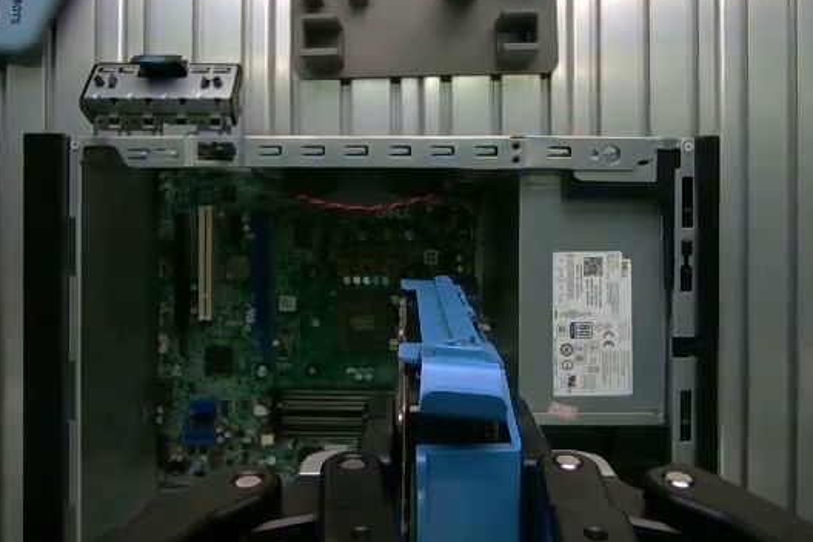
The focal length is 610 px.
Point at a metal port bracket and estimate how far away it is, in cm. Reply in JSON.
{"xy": [162, 93], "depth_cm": 35.1}
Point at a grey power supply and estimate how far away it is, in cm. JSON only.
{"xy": [592, 319], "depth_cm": 32.6}
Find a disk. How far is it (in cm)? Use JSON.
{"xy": [458, 401], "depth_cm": 12.2}
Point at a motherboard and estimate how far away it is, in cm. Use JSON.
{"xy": [321, 319], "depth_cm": 46.7}
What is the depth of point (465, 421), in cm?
12.5
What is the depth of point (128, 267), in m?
0.40
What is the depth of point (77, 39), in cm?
48.6
